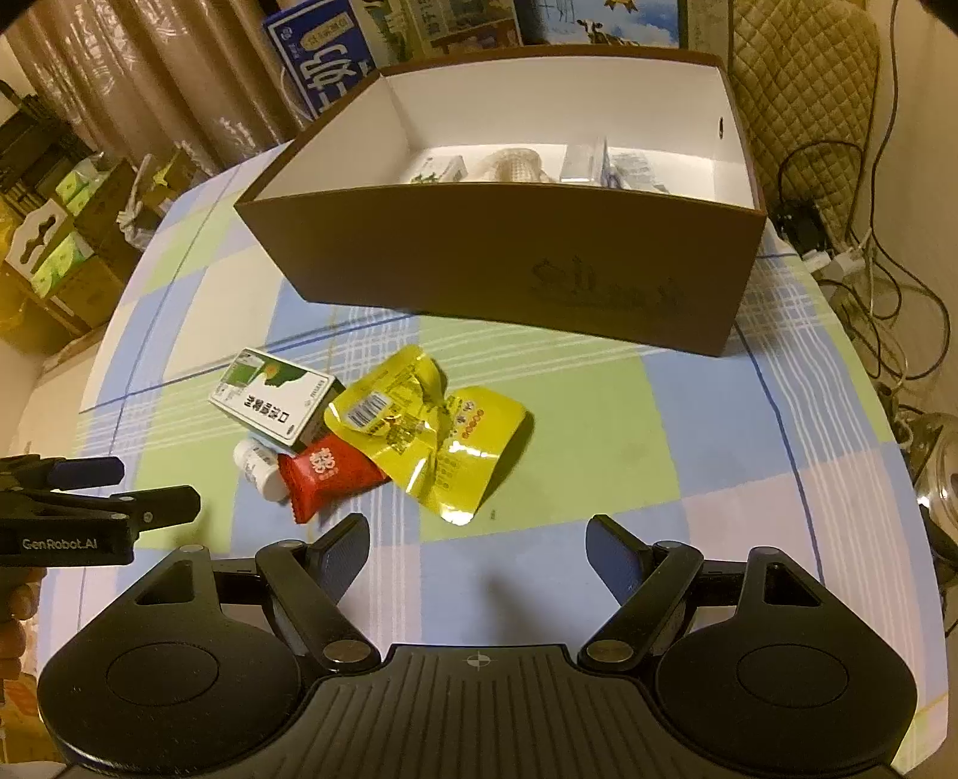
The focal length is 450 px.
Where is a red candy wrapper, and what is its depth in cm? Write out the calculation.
Location: (330, 471)
Edges: (313, 443), (341, 498)
Span in the image = sqrt((341 - 313)^2 + (498 - 443)^2) = 62 px
Real span ≈ 3.8 cm
Distance = focal length * real span / span in the image = 450 * 3.8 / 62 = 27.6 cm
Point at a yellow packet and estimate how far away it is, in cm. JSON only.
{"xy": [437, 447], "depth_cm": 25.5}
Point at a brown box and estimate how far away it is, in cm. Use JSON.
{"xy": [633, 266], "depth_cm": 21.8}
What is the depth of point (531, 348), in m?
0.29
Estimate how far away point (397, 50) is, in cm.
37.6
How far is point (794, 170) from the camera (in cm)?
54.8
